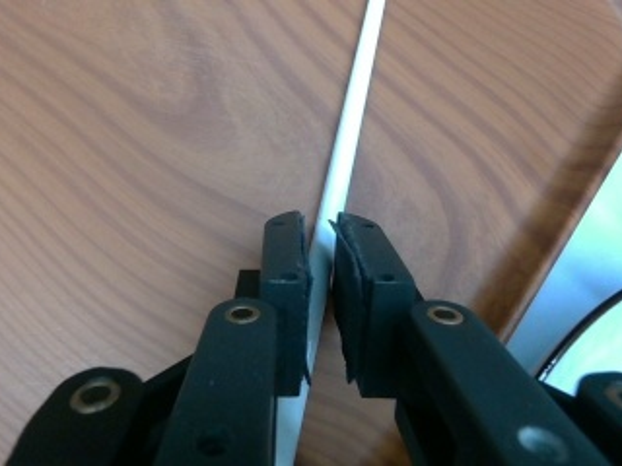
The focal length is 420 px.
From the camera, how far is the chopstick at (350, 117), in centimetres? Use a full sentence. The chopstick at (350, 117) appears at a camera distance of 12.6 cm.
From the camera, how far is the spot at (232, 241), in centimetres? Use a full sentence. The spot at (232, 241) appears at a camera distance of 11.1 cm.
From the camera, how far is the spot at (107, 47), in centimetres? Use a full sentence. The spot at (107, 47) appears at a camera distance of 11.6 cm.
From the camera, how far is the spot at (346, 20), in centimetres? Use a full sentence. The spot at (346, 20) appears at a camera distance of 13.4 cm.
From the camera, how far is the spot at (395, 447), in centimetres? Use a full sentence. The spot at (395, 447) appears at a camera distance of 10.6 cm.
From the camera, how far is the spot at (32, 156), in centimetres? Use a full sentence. The spot at (32, 156) appears at a camera distance of 10.5 cm.
